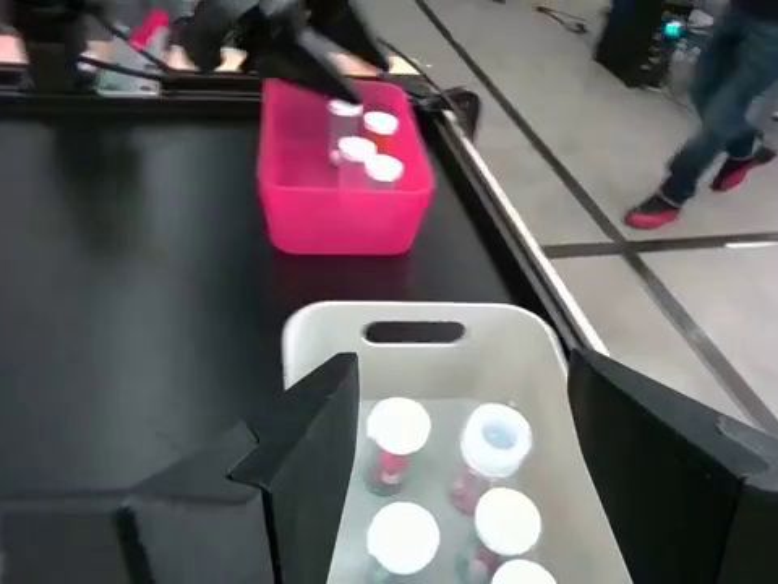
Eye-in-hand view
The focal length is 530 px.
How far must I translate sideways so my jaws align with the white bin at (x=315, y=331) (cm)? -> Something like 6.7 cm to the left.
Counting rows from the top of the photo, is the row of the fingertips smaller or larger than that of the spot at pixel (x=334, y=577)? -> The row number is smaller for the fingertips.
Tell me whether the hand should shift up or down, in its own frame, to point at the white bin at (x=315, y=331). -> It's down.
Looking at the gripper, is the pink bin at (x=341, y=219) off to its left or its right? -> left
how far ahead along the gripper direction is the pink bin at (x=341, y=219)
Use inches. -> 11.2 in more.
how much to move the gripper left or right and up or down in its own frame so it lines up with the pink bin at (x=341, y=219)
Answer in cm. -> Move 7.3 cm to the left and 3.4 cm down.
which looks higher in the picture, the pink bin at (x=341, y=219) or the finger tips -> The pink bin at (x=341, y=219) is higher in the picture.
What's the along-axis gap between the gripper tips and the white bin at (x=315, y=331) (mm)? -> Close to 150 mm.
